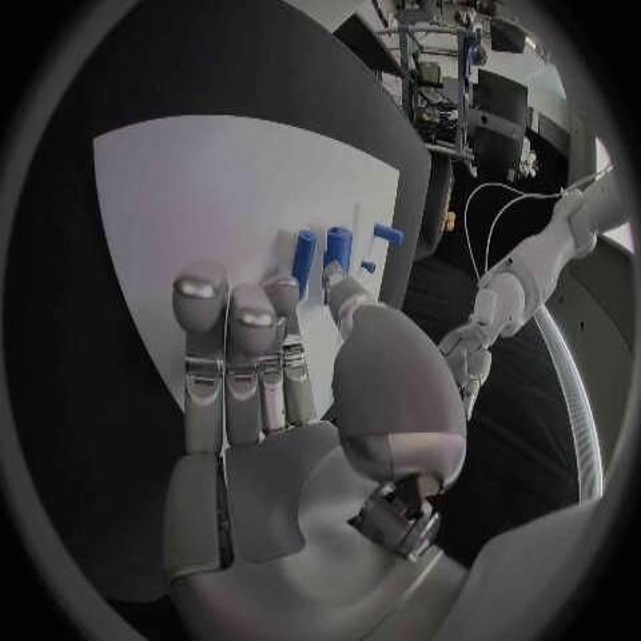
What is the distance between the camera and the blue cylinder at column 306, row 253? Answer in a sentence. Along the camera's viewing axis, the blue cylinder at column 306, row 253 is 14.3 centimetres out.
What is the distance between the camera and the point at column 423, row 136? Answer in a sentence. Along the camera's viewing axis, the point at column 423, row 136 is 80.8 centimetres out.
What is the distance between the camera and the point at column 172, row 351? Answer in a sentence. Along the camera's viewing axis, the point at column 172, row 351 is 9.6 centimetres out.
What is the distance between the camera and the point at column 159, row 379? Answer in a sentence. Along the camera's viewing axis, the point at column 159, row 379 is 9.4 centimetres out.
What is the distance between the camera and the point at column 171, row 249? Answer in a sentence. Along the camera's viewing axis, the point at column 171, row 249 is 7.8 centimetres out.
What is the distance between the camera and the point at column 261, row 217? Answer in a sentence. Along the camera's viewing axis, the point at column 261, row 217 is 11.6 centimetres out.
